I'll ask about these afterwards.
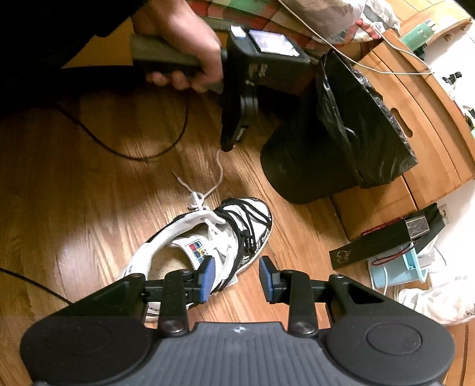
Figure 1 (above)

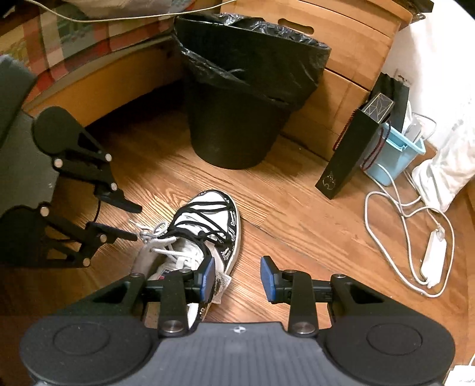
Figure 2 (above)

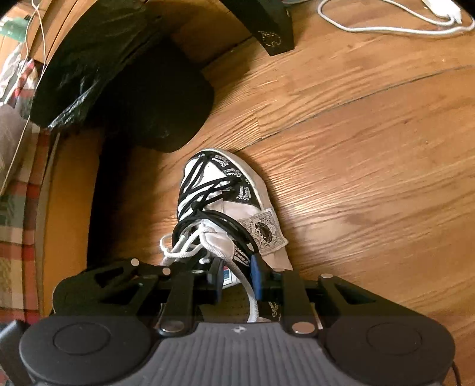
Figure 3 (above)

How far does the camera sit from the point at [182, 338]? 5.1 cm
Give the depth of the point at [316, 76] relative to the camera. 27.1 cm
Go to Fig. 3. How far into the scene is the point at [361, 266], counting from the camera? 19.1 cm
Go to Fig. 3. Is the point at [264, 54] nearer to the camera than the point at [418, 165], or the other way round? The point at [418, 165]
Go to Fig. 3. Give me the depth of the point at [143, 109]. 30.1 cm
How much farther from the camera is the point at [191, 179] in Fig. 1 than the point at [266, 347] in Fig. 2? 34.0 cm
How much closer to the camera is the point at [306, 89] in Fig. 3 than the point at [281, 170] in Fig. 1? 18.0 cm
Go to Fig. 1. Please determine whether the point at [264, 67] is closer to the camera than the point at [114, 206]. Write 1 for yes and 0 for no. 1
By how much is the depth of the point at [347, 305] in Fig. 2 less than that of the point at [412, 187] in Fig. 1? 36.0 cm
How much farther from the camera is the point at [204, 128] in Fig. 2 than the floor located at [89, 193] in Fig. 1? 11.7 cm
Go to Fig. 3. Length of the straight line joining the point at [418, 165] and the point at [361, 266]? 12.5 cm
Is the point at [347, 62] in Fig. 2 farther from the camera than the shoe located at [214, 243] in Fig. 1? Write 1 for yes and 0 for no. 1
